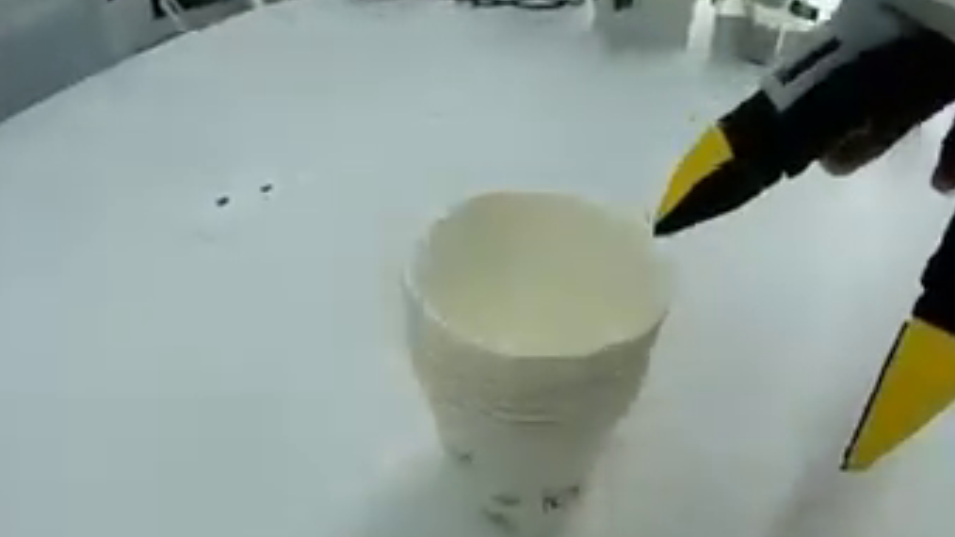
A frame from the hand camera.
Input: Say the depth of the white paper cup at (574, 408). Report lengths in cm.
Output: 15.4 centimetres.
